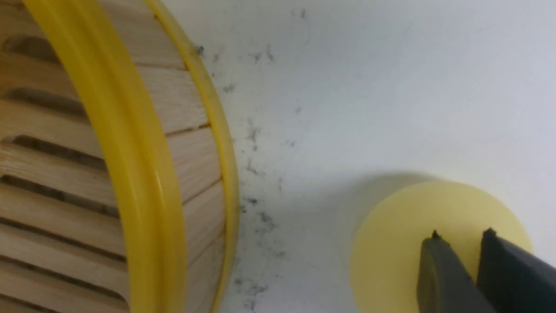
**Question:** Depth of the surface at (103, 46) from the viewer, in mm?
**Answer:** 79 mm.

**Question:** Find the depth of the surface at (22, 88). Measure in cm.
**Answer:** 12.4 cm.

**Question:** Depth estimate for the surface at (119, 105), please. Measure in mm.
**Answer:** 80 mm.

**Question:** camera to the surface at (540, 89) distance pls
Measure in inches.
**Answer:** 5.1 in.

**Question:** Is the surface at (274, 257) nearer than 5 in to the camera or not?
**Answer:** No.

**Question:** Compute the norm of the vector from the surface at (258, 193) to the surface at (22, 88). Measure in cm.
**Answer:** 7.7 cm.

